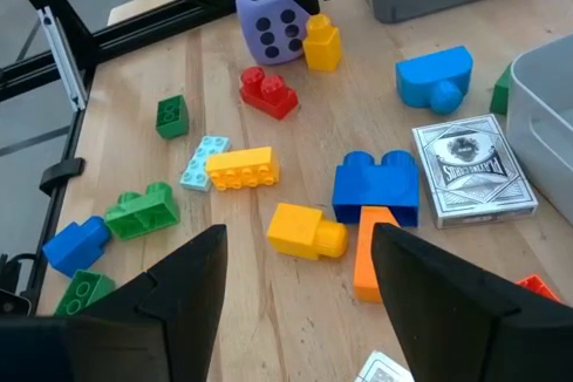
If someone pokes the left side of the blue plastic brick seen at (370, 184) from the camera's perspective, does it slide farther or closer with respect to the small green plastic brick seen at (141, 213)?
farther
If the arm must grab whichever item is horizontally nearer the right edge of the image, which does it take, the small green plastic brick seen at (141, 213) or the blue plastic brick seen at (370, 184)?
the blue plastic brick
